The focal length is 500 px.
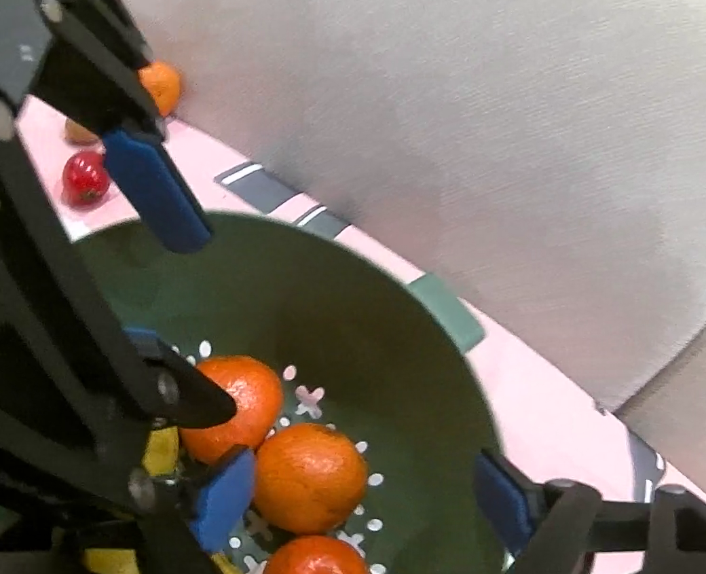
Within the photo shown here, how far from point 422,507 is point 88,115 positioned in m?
0.174

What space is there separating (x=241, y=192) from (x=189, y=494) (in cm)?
23.3

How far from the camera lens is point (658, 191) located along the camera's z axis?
0.842ft

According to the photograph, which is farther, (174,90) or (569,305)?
(174,90)

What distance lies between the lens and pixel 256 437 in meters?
0.185

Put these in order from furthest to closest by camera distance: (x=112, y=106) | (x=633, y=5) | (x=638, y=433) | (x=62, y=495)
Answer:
1. (x=638, y=433)
2. (x=633, y=5)
3. (x=112, y=106)
4. (x=62, y=495)

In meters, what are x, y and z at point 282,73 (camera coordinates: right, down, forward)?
(-0.045, -0.137, 0.308)

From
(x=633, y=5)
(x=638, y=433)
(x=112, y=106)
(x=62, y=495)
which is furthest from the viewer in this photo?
(x=638, y=433)

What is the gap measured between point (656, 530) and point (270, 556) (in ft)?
0.529

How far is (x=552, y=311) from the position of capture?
299 mm

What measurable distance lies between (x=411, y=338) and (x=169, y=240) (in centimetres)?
9.2

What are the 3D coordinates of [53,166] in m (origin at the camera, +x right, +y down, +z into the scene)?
(-0.182, -0.078, 0.270)

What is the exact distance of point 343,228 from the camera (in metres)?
0.313

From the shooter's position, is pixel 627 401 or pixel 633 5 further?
pixel 627 401

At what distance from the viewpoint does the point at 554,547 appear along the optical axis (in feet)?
0.214

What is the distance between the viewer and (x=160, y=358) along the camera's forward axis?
10.0cm

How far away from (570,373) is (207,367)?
0.230m

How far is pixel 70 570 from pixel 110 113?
10.7 centimetres

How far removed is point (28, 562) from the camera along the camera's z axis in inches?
2.14

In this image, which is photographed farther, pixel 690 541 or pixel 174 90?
pixel 174 90

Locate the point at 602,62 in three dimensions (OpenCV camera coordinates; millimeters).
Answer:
(140, -131, 248)

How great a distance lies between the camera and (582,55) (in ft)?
0.822

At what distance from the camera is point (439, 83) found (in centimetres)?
28.0
